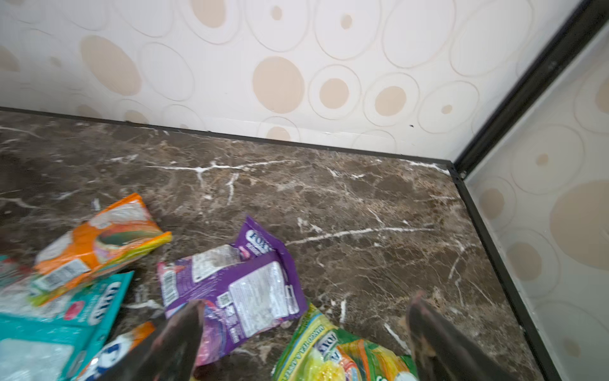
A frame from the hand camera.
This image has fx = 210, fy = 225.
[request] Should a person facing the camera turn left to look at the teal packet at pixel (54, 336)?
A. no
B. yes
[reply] A.
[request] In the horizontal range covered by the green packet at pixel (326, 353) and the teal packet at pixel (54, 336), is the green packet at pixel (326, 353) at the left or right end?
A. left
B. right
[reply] B.
